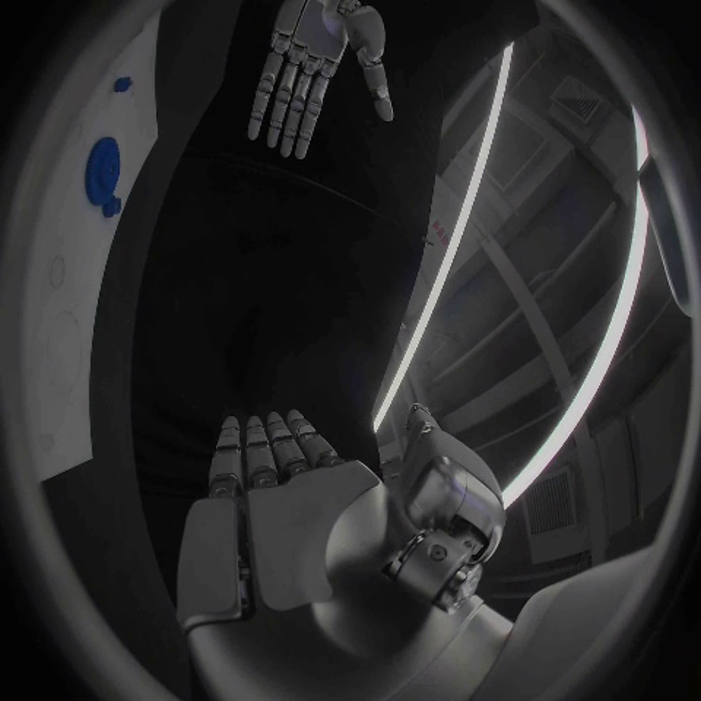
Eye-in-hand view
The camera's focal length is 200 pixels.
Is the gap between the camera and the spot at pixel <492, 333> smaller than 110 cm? no
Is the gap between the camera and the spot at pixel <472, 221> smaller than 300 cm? yes
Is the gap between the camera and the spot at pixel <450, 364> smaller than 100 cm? no
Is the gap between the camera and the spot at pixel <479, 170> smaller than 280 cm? yes
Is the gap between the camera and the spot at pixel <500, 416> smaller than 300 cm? yes
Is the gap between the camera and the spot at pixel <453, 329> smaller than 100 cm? no
